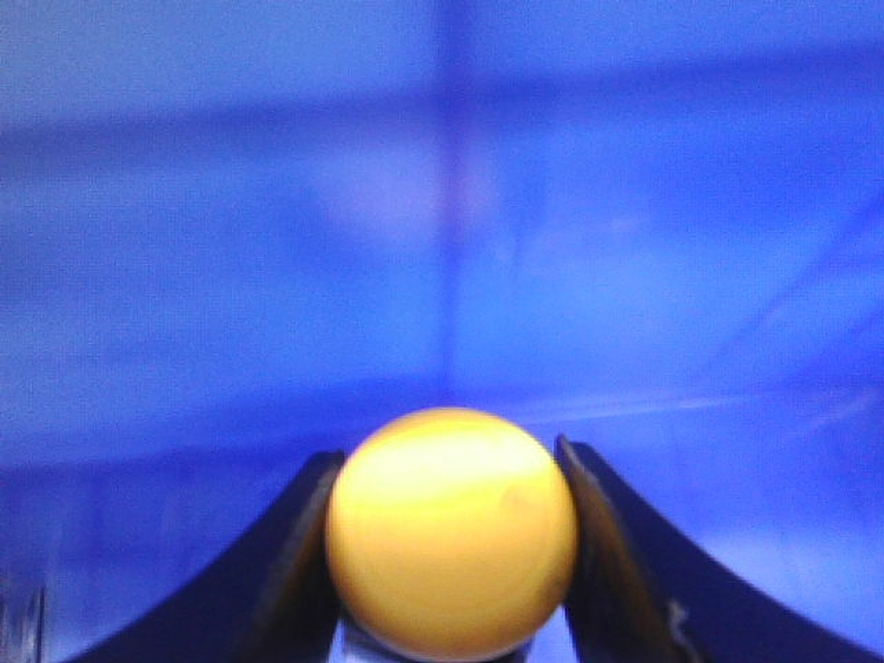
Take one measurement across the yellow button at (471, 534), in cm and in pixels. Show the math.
Actual size ≈ 3.4 cm
Edge pixels: (326, 534), (576, 534)
Size in the image = 576 - 326 = 250 px
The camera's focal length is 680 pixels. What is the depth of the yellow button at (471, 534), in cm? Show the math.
Distance = focal length × actual size / size in the image = 680 × 3.4 / 250 = 9.2 cm
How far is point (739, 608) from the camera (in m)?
0.069
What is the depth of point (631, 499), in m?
0.093
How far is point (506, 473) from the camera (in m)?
0.096
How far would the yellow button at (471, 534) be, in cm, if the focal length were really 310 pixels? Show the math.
Distance = focal length × actual size / size in the image = 310 × 3.4 / 250 = 4.2 cm
